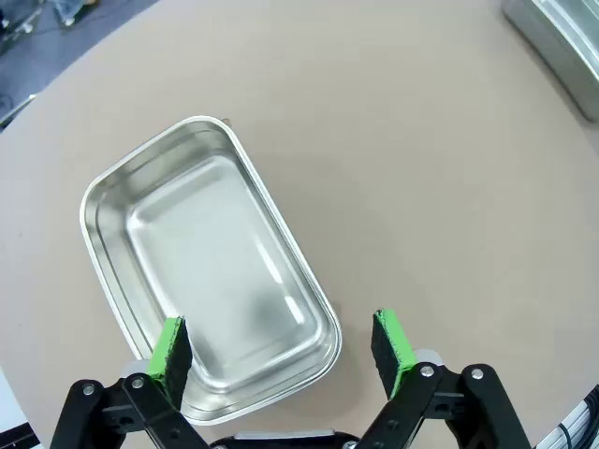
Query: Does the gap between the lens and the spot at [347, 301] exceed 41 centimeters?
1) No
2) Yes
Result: 1
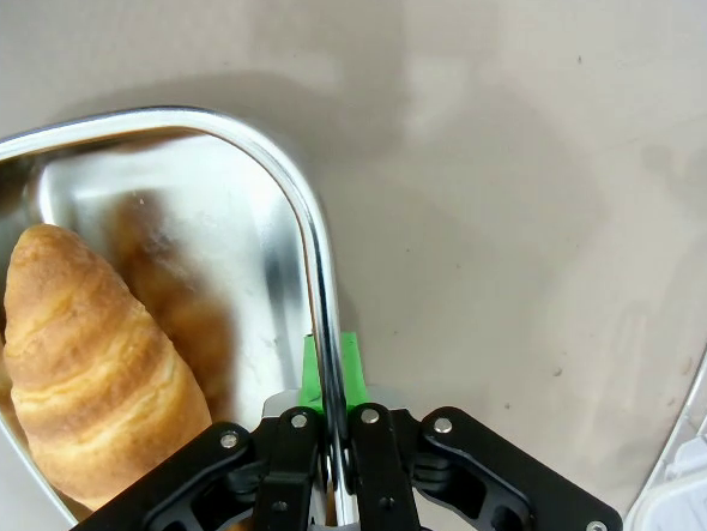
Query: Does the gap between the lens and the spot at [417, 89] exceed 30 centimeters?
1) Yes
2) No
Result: 2
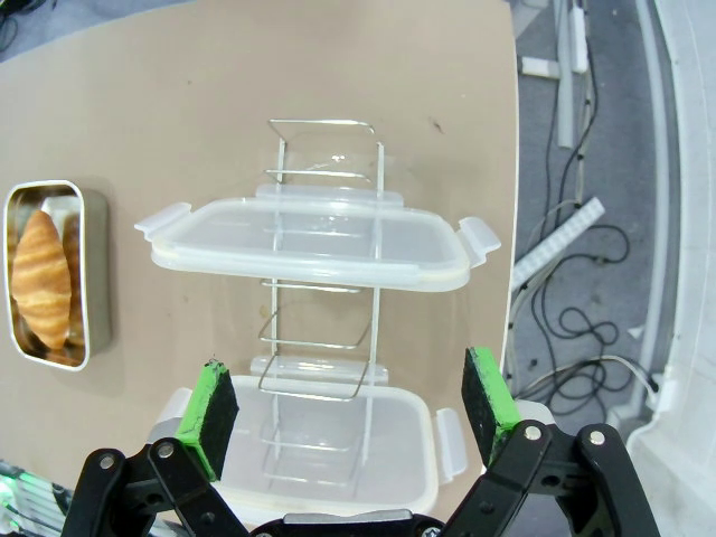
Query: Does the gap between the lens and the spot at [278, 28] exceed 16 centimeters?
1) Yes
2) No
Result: 1
